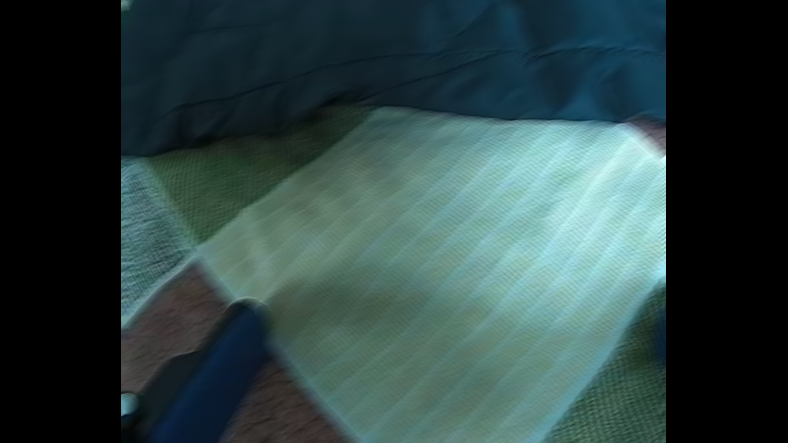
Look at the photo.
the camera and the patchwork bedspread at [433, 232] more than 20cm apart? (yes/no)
No.
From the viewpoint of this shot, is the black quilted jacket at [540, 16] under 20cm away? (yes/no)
Yes.
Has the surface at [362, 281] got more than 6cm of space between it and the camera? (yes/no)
Yes.
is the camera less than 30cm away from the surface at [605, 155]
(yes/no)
Yes.
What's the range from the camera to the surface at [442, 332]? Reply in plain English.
The distance between the lens and the surface at [442, 332] is 11cm.
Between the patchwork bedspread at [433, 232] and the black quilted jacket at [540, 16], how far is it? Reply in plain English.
Going straight from the black quilted jacket at [540, 16] to the patchwork bedspread at [433, 232] covers 7cm.
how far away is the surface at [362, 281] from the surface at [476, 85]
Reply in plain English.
The Euclidean distance from the surface at [476, 85] to the surface at [362, 281] measures 6cm.
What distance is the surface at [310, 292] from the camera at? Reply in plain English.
The estimated depth of the surface at [310, 292] from the camera is 12cm.
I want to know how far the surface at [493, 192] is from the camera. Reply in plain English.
The range from the camera to the surface at [493, 192] is 12cm.
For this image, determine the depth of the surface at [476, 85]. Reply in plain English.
Seen from the camera, the surface at [476, 85] lies at a depth of 13cm.
